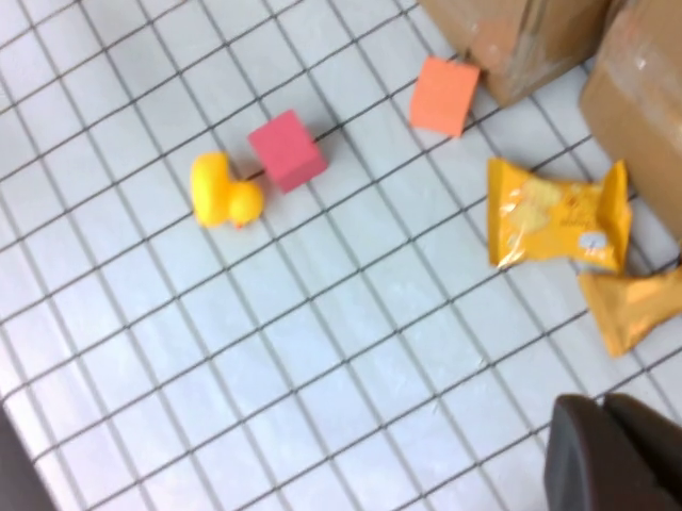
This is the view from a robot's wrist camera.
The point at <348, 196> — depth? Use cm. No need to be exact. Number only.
45

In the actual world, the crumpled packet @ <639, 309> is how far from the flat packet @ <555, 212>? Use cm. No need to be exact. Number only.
8

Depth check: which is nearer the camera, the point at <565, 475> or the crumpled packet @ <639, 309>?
point at <565, 475>

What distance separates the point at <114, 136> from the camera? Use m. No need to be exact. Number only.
0.48

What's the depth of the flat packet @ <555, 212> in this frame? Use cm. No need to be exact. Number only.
41

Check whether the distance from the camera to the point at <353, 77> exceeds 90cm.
no

